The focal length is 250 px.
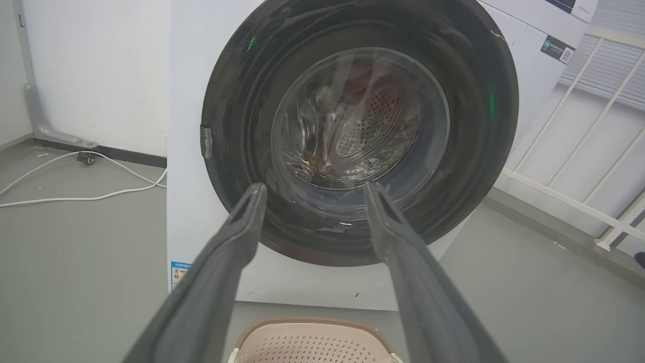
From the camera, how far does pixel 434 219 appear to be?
0.50 meters

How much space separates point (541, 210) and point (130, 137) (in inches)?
91.58

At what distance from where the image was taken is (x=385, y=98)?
43.9 cm

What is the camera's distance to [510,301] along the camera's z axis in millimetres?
916

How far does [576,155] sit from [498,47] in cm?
159.3

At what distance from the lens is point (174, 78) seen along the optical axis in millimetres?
357

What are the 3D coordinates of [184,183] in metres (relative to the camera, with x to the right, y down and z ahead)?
(-0.252, 0.003, 0.449)

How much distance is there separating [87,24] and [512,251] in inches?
79.71

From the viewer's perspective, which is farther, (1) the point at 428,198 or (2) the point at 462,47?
(1) the point at 428,198

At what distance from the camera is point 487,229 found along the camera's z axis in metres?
1.34

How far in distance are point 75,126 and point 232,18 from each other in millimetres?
1117

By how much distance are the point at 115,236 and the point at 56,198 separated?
0.981 feet

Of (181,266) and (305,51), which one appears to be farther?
(181,266)

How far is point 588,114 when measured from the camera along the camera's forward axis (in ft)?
4.26

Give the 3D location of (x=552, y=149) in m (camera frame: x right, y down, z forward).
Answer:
(1.393, -0.195, 1.446)

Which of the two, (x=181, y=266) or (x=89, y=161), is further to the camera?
(x=89, y=161)

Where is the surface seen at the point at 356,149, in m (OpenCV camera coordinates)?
(0.071, -0.068, 0.513)

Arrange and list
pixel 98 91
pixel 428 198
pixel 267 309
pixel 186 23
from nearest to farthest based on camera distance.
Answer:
pixel 186 23
pixel 428 198
pixel 267 309
pixel 98 91

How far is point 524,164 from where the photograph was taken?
5.146ft

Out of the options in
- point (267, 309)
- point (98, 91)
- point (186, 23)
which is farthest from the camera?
point (98, 91)

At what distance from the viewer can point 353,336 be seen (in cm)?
54.2

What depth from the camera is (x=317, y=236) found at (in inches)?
20.11

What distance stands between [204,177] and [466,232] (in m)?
1.29
